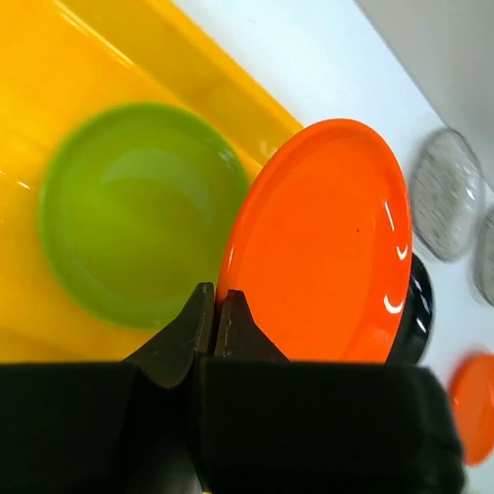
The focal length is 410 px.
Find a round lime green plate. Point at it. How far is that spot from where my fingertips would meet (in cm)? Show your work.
Where the fingertips would meet: at (221, 296), depth ≈ 14.9 cm
Round lime green plate: at (145, 189), depth ≈ 27.7 cm
Ahead = object depth − fingertip depth = 27.7 − 14.9 = 12.8 cm
Right of the fingertips ≈ -5.7 cm
Down from the fingertips ≈ -5.8 cm
Straight-line distance = √(ahead² + right² + down²) = √(12.8² + (-5.7)² + (-5.8)²) = 15.2 cm
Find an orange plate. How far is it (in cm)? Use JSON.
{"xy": [479, 386], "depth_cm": 55.0}
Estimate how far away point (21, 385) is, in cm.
3.3
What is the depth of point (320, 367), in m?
0.034
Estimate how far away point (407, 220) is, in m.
0.223
